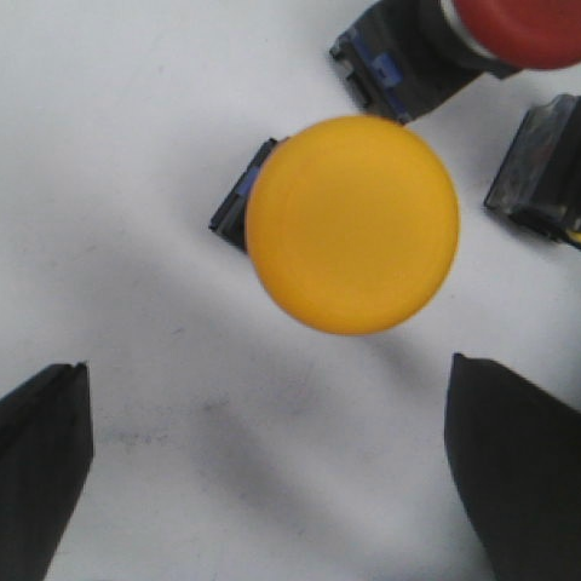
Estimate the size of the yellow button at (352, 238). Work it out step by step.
Actual span ≈ 3.8 cm
Edge pixels: (352, 118), (352, 333)
Span in pixels = 333 - 118 = 215 px
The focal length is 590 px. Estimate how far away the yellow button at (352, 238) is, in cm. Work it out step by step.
Distance = focal length * actual span / span in pixels = 590 * 3.8 / 215 = 10.4 cm
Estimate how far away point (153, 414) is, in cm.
17.6
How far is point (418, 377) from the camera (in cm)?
18.8
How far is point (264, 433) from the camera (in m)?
0.182
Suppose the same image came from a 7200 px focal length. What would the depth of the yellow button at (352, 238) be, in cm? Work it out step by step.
Distance = focal length * actual span / span in pixels = 7200 * 3.8 / 215 = 127.3 cm
